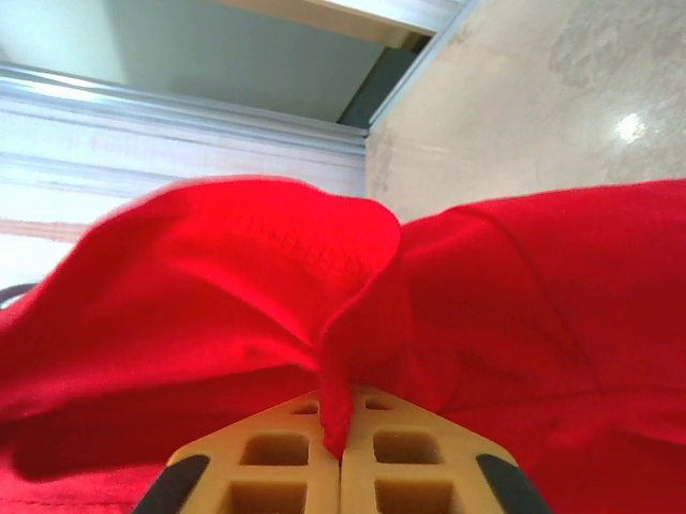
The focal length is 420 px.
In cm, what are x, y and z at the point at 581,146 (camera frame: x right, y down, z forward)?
(19.2, -8.6, 33.3)

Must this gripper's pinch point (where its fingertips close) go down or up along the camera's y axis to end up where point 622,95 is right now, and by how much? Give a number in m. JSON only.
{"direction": "up", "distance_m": 0.149}

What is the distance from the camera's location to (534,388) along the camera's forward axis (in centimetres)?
14.1

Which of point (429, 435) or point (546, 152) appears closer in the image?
point (429, 435)

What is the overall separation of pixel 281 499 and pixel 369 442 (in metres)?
0.016

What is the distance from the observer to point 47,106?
705mm

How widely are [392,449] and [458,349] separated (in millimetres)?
71

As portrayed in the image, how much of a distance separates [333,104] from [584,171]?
10.923 feet

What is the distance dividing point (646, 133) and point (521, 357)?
23.6cm

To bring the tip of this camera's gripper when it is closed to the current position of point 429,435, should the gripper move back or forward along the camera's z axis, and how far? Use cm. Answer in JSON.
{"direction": "back", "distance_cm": 2.3}

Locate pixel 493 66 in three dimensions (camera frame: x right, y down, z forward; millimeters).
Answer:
(165, -203, 453)

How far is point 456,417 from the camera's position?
137 millimetres

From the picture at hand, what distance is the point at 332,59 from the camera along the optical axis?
294.2cm

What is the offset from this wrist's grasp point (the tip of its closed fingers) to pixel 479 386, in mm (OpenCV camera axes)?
(46, 10, 46)

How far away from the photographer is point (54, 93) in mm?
710

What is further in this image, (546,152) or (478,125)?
(478,125)

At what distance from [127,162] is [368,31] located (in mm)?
465

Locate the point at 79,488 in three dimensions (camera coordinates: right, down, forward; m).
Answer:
(-0.072, 0.065, 0.116)

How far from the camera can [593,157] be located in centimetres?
32.2

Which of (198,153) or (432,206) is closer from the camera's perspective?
(432,206)

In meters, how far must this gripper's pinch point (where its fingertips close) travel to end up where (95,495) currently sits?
0.084

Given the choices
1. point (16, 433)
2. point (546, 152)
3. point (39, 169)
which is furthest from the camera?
point (39, 169)

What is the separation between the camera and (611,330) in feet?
0.463

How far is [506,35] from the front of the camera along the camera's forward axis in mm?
436

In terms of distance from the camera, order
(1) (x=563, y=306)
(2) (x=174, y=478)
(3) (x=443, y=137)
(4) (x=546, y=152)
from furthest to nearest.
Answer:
(3) (x=443, y=137) → (4) (x=546, y=152) → (1) (x=563, y=306) → (2) (x=174, y=478)

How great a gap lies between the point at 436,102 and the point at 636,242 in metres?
0.472

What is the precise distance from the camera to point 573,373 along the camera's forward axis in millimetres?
142
